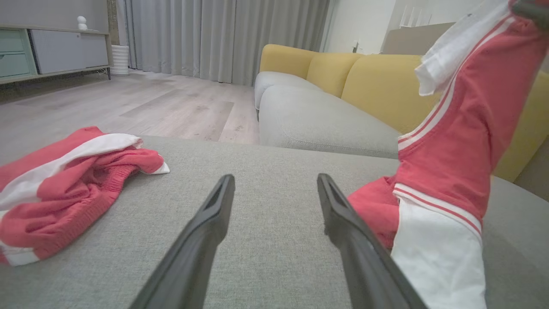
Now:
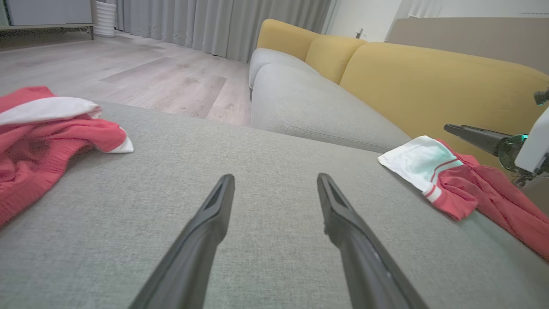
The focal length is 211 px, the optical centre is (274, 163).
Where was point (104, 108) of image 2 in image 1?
[143, 139]
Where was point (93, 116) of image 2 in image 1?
[137, 146]
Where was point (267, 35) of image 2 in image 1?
[269, 59]
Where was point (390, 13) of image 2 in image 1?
[382, 26]
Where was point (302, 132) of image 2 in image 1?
[308, 145]
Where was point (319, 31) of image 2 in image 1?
[317, 49]
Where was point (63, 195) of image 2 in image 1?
[124, 207]
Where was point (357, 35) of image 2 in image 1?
[354, 49]
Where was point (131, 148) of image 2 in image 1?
[168, 169]
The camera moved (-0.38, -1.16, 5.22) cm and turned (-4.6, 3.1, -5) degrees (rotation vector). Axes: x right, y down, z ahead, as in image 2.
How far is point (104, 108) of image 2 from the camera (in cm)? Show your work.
In image 1: (143, 139)
Lens distortion: too large to triangulate
Estimated depth ≈ 31.3 cm
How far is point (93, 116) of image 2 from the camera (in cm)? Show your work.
In image 1: (137, 146)
Lens distortion: too large to triangulate
Estimated depth ≈ 22.9 cm
